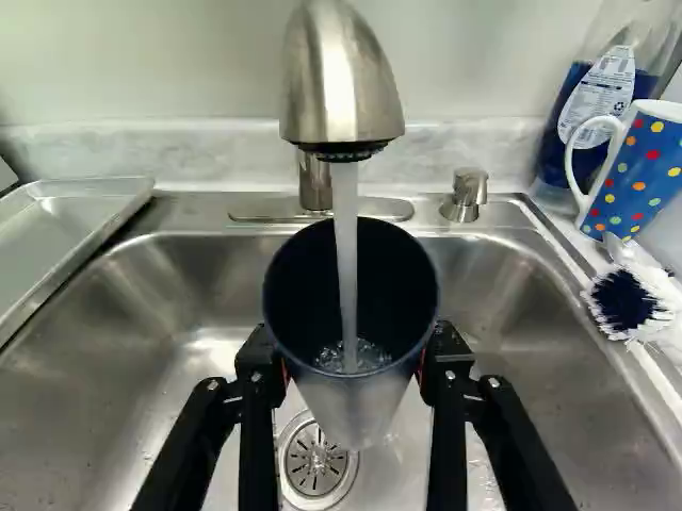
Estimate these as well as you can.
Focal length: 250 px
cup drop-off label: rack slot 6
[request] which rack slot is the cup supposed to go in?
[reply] Rack slot 6
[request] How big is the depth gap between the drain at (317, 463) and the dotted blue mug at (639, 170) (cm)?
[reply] 9.2
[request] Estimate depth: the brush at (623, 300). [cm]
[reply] 20.1
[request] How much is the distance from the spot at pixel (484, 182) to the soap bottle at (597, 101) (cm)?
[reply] 14.5
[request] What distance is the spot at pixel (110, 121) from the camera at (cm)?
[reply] 37.2
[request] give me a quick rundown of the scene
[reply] The gripper is holding a dark cup under a running faucet, over a stainless steel sink with a round drain. A metal tray sits at the left edge. On the right are a blue mug with coloured dots, a bottle of blue liquid and a brush with white and dark bristles.
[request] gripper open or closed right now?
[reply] It's closed around an object, with a finger on each side.
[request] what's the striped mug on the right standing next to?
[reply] The mug on the right has multicoloured dots, not stripes, and it's next to a bottle of blue liquid.
